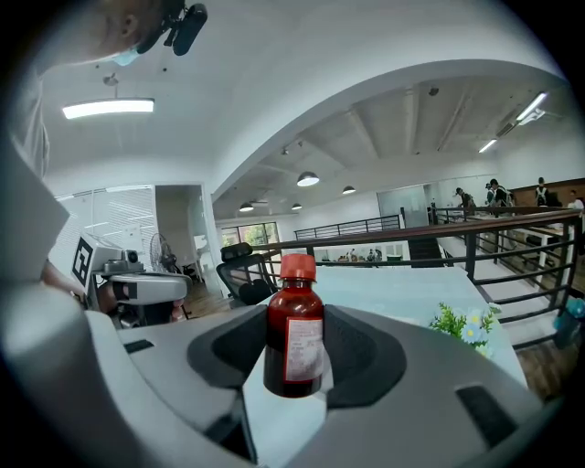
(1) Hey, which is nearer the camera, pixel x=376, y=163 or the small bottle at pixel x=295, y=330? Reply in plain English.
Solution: Closer: the small bottle at pixel x=295, y=330
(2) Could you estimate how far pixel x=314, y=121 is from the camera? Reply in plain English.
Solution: Maybe 1.16 m.
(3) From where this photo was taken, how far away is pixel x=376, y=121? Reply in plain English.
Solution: I'd estimate 2.85 m.
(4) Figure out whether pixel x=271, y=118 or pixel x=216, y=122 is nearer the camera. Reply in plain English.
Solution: Pixel x=271, y=118 is closer to the camera.
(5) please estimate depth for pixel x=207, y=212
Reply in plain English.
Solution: Roughly 2.44 m.
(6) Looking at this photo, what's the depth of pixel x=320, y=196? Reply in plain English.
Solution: 6.78 m.
